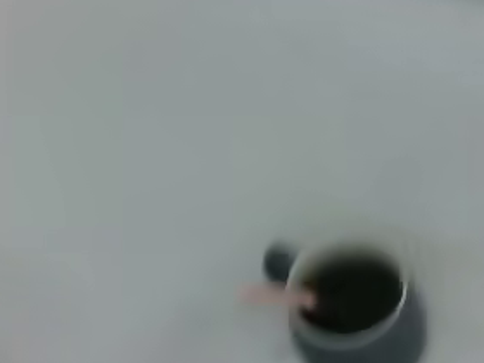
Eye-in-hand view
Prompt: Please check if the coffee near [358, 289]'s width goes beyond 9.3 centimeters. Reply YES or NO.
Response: NO.

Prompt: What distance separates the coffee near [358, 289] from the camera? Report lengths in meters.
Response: 0.699 meters.

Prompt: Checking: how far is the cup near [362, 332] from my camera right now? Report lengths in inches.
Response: 26.6 inches.

